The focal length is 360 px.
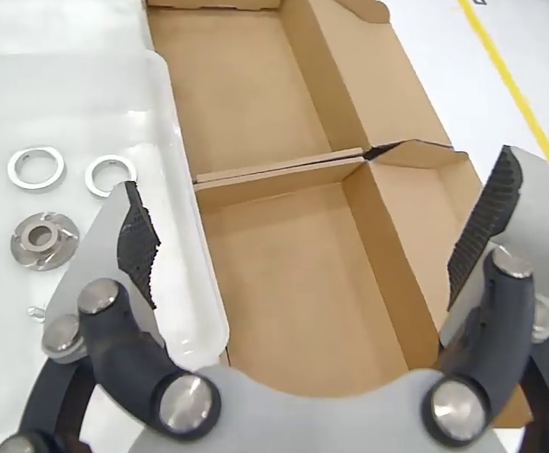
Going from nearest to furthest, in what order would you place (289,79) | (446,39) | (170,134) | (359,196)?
1. (170,134)
2. (359,196)
3. (289,79)
4. (446,39)

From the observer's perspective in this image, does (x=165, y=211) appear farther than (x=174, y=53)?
No

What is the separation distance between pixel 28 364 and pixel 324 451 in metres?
0.387

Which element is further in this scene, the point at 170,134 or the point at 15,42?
the point at 15,42

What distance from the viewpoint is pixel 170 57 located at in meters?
0.471

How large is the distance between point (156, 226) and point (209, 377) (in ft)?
1.215

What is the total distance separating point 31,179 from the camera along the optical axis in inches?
15.49

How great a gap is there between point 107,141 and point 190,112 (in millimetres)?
100

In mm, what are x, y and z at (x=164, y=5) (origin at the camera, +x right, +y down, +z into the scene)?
(-161, -307, 479)

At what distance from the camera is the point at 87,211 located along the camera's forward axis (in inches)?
15.88

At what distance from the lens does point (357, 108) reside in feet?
1.499

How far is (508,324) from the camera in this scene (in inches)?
2.76

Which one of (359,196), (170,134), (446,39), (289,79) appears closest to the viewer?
(170,134)

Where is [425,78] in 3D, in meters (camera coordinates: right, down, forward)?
(0.707, -0.705, 1.575)

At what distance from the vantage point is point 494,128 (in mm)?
1601

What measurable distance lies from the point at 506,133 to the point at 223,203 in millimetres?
1747

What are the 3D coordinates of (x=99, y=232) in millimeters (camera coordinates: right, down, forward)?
(-47, 1, 105)

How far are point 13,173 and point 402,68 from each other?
0.606m

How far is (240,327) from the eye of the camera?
41.0 centimetres

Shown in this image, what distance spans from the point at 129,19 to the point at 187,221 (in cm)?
31.8

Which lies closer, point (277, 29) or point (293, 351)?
point (293, 351)

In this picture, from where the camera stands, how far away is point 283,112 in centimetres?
49.7

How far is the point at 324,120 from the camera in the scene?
504mm
